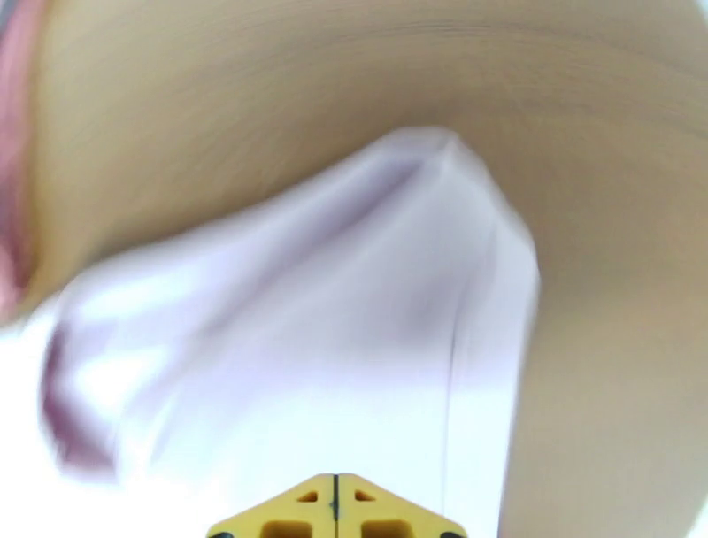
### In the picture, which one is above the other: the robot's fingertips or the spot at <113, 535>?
In the picture, the robot's fingertips are above the spot at <113, 535>.

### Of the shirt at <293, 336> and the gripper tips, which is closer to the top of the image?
The shirt at <293, 336> is nearer the top of the image than the gripper tips.

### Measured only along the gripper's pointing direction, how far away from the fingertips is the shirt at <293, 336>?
Roughly 4.6 cm ahead of the tips.

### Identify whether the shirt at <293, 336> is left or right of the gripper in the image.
It's left for the shirt at <293, 336>.

